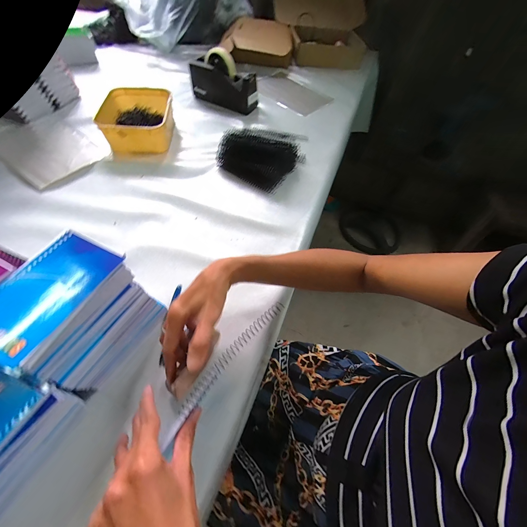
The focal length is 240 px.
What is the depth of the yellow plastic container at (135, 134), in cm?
59.6
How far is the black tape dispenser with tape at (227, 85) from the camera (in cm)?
68.8
